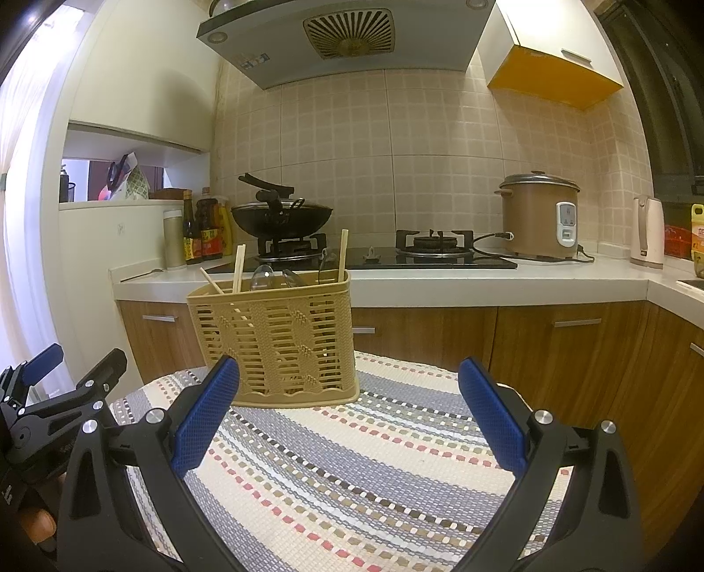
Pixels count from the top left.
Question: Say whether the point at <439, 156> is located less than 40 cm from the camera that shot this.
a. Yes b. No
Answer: b.

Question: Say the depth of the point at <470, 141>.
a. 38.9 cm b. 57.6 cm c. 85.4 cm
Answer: c.

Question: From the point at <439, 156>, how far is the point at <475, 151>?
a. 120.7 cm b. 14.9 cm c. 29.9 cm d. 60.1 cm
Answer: b.

